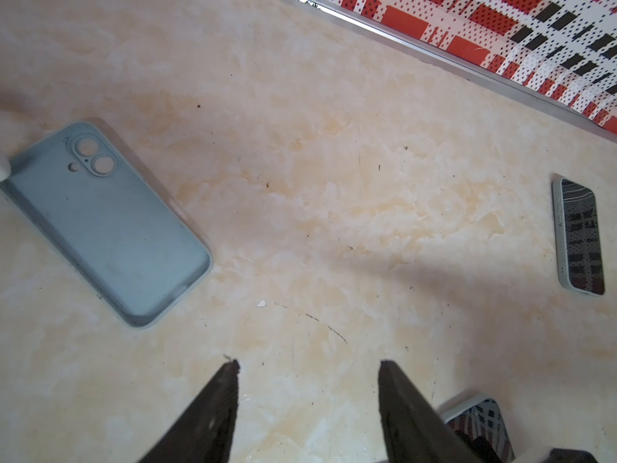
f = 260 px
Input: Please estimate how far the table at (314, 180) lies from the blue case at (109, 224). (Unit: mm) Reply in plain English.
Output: The segment joining the table at (314, 180) and the blue case at (109, 224) has a length of 177mm.
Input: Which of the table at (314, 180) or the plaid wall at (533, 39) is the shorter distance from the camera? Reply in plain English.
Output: Comparing the table at (314, 180) with the plaid wall at (533, 39), the nearer to the camera is the table.
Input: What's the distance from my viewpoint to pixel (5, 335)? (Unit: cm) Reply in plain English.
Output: Pixel (5, 335) has a depth from the camera of 17.4cm.
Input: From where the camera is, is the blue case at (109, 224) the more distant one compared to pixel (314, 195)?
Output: no
